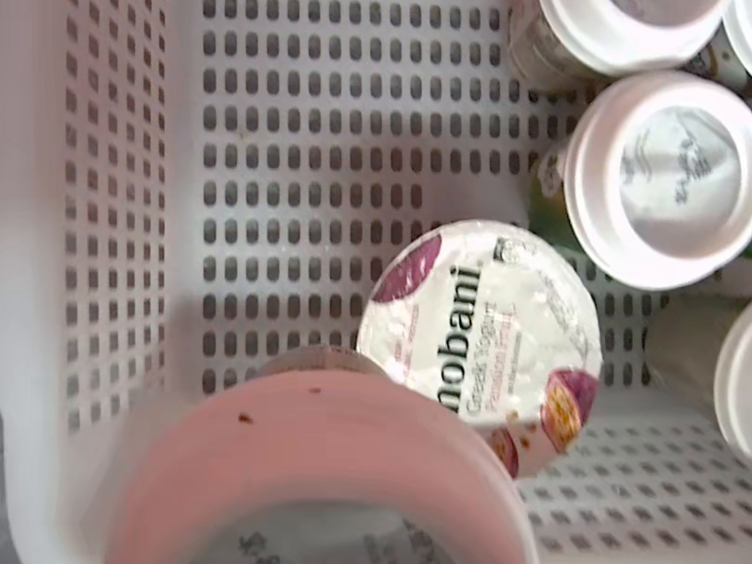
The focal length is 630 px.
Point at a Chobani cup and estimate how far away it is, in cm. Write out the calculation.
Pixel: (479, 341)
Edges: (397, 255), (591, 406)
Size in the image = sqrt((591 - 397)**2 + (406 - 255)**2) = 246 px
True size ~ 9.5 cm
Distance = focal length * true size / size in the image = 630 * 9.5 / 246 = 24.3 cm
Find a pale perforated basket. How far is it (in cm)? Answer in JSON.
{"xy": [32, 206], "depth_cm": 17.8}
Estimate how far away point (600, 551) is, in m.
0.215
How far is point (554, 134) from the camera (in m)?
0.302
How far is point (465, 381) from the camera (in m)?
0.238
